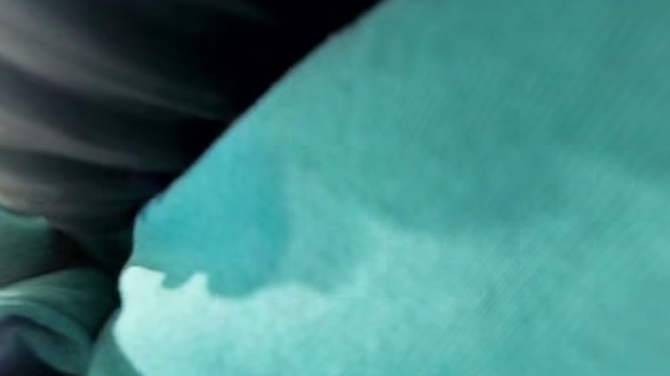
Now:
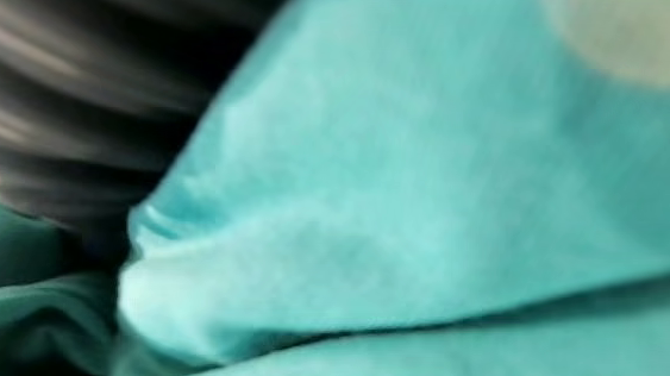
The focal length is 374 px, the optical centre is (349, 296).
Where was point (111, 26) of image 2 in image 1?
moved
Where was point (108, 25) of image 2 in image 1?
moved
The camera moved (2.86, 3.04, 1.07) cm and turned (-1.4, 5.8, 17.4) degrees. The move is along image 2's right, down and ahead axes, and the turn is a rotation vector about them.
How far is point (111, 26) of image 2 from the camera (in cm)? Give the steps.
Same point in image 1: it moved, so can't triangulate
Depth ≈ 9.1 cm
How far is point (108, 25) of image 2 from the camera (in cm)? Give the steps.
Same point in image 1: it moved, so can't triangulate
Depth ≈ 9.0 cm
